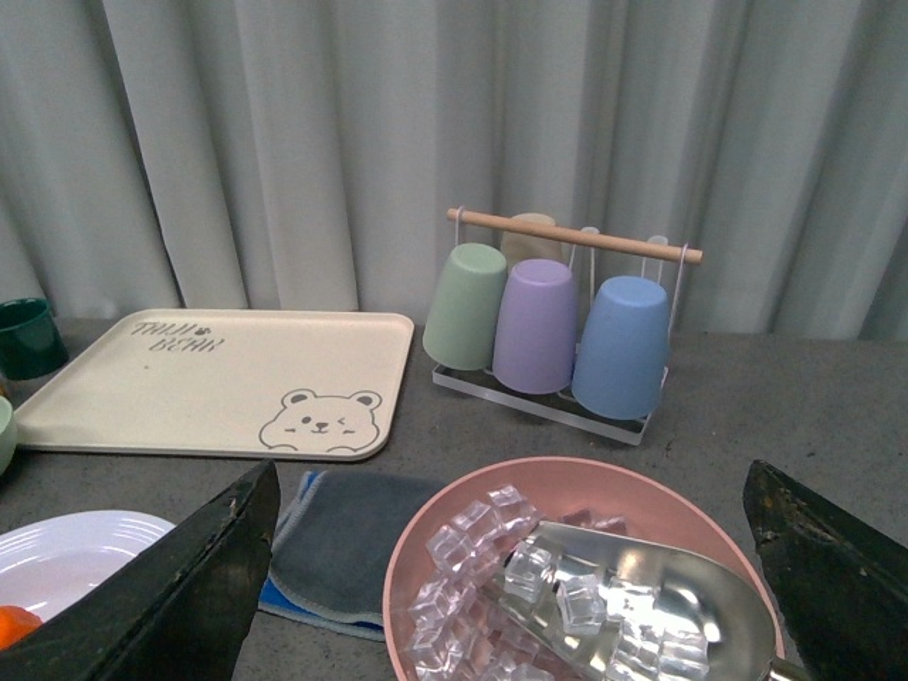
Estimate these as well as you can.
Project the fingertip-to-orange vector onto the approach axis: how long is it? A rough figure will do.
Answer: ~13cm
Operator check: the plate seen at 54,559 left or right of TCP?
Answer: left
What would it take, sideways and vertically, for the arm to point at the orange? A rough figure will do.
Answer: left: 26cm, down: 23cm
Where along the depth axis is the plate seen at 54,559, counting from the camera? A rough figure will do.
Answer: ~40cm
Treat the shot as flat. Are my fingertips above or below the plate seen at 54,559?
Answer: above
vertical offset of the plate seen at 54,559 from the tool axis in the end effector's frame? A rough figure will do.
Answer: down: 27cm
